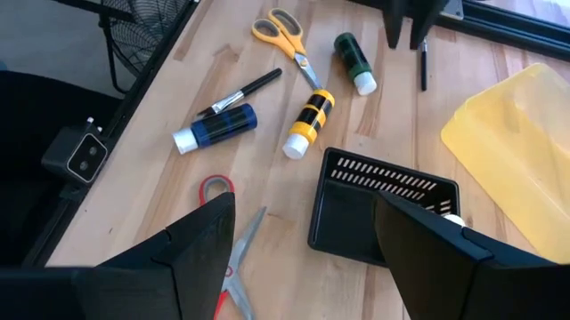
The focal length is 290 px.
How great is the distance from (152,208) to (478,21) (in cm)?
61.5

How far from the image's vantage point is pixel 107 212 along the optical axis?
12.08 inches

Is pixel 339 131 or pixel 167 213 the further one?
pixel 339 131

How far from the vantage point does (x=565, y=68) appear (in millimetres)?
519

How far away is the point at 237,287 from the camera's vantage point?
28.9 cm

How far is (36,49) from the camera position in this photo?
1.402m

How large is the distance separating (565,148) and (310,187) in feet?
1.325

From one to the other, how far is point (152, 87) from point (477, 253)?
404 millimetres

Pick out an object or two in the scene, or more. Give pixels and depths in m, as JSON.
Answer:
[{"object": "green paint bottle", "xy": [355, 60], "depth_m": 0.418}]

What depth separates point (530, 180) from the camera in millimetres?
321

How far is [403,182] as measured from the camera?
13.19 inches

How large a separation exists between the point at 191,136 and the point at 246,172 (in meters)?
0.076

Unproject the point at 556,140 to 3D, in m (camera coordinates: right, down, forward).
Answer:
(0.416, -0.027, 0.437)

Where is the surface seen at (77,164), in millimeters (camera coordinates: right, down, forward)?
(-203, 6, 284)

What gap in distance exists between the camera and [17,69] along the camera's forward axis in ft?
4.393

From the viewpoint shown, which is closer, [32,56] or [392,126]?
[392,126]

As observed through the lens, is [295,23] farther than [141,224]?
Yes

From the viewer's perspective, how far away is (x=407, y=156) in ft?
1.283
